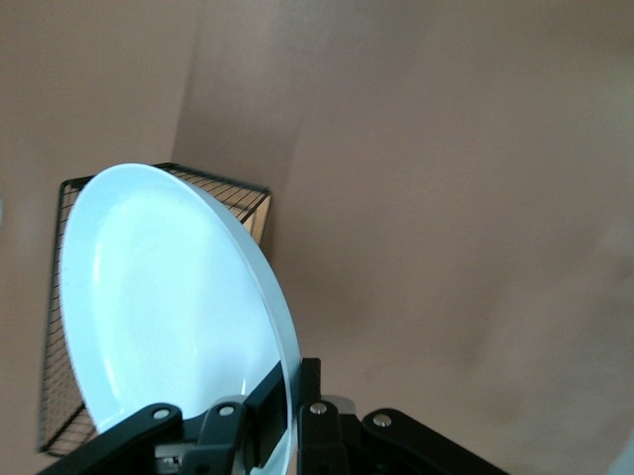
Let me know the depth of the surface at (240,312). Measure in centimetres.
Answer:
17.1
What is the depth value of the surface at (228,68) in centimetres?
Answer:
53.5
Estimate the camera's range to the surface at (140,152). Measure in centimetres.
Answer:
56.7
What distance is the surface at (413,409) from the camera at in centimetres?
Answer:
69.5
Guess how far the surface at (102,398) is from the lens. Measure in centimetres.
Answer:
21.5
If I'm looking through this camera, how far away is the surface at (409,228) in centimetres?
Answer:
60.0
